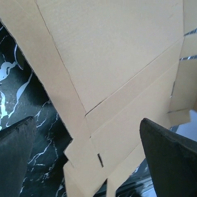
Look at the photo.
- The box seen at (112, 61), left of the hand or right of it?
- Right
- What's the along-axis gap between the gripper tips and the box seen at (112, 61)?
- Approximately 13 cm
